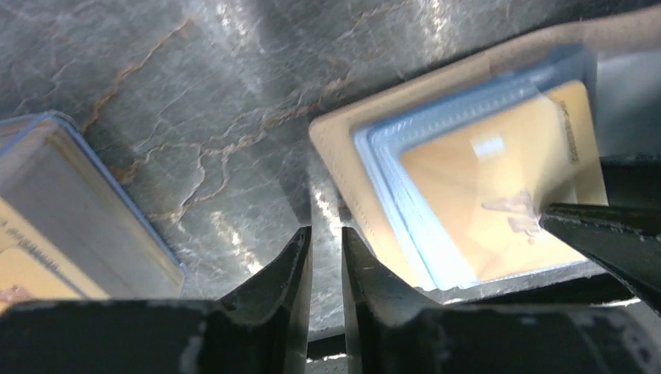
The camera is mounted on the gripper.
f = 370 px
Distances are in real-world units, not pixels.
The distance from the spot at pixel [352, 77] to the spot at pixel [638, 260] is 4 inches.
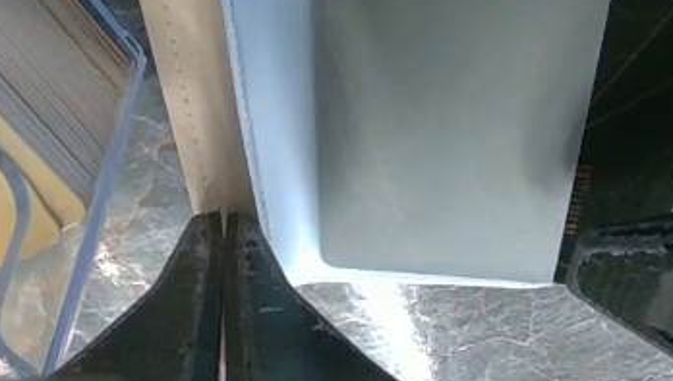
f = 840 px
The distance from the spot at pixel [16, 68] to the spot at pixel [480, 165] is 3 inches.
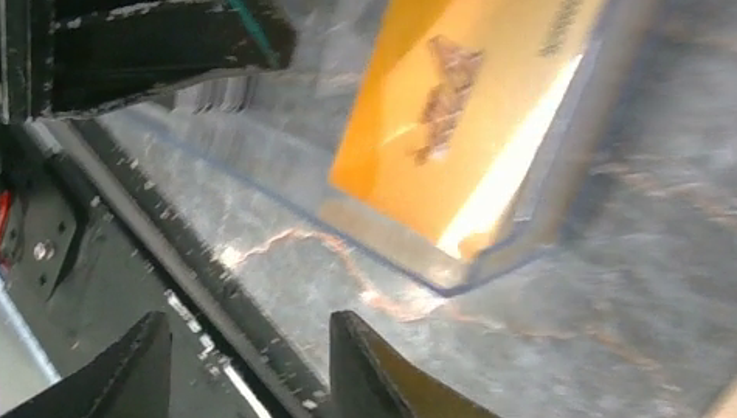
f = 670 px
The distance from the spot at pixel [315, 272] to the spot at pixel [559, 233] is 4 inches.
